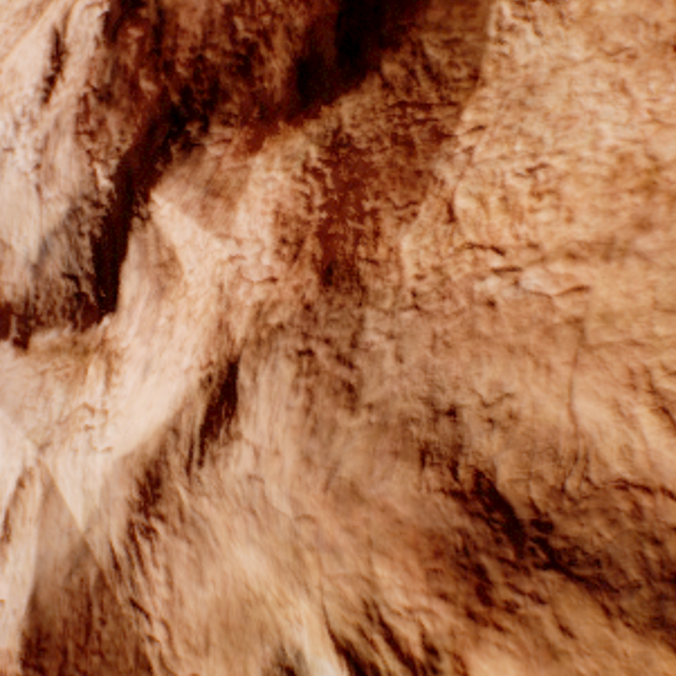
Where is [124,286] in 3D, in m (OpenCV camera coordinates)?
(-1.03, -0.26, 3.37)

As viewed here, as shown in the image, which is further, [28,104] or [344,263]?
[28,104]

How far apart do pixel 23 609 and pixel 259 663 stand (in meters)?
1.20

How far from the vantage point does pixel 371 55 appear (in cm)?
296

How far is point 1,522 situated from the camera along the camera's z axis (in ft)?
10.9

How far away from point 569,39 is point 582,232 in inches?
39.6

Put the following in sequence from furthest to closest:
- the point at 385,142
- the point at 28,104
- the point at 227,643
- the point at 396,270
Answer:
the point at 28,104
the point at 385,142
the point at 227,643
the point at 396,270

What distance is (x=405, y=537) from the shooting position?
78.7 inches

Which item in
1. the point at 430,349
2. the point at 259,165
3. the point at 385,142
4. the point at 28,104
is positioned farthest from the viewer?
the point at 28,104

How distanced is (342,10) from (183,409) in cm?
182

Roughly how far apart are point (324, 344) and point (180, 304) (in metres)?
0.84

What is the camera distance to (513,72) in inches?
108

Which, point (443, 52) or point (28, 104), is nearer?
point (443, 52)

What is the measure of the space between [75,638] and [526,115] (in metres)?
2.67

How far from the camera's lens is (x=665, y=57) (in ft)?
7.70

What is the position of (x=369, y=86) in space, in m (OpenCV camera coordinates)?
(0.13, -1.08, 2.97)

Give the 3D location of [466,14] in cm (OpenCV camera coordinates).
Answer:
(53, -135, 287)

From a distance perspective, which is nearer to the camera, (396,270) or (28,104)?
(396,270)

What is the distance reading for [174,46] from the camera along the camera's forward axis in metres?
3.25

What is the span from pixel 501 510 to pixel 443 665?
500 mm

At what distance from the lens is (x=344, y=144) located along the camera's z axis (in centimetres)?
282

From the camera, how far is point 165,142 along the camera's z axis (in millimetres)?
3201

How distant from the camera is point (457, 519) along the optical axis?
6.27 feet
